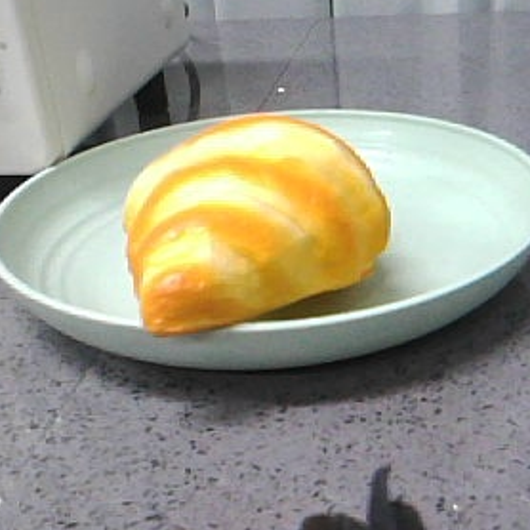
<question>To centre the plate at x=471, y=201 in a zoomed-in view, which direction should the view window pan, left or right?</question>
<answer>Right.</answer>
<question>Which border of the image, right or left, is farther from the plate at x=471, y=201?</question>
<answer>Left.</answer>
